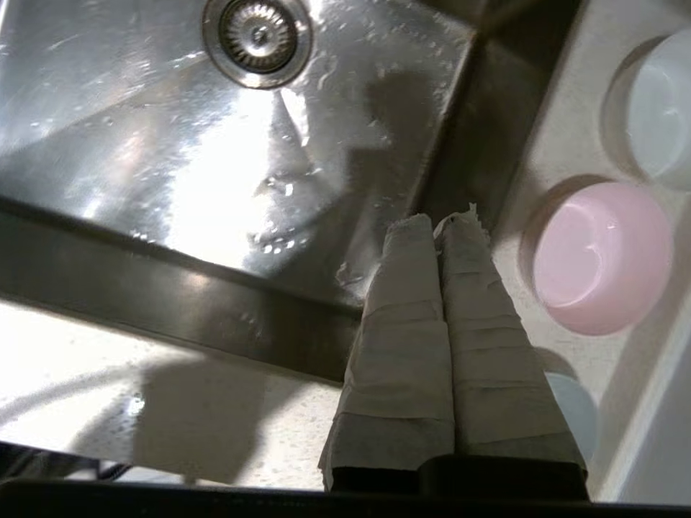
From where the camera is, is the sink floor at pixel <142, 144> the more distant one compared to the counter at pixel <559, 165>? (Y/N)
Y
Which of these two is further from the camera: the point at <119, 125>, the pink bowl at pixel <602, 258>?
The point at <119, 125>
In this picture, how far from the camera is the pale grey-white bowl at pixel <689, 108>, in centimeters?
36.1 cm
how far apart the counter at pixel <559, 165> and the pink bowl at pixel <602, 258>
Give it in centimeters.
9.0 cm
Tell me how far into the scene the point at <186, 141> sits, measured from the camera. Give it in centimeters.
53.1 cm
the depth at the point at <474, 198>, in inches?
16.7 in
